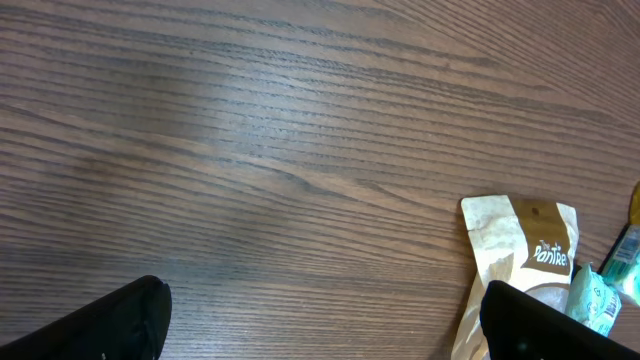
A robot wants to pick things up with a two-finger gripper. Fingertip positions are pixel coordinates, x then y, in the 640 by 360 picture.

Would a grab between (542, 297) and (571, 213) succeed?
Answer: No

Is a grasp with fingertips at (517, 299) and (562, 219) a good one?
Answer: No

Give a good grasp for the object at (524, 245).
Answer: [[501, 284], [536, 194]]

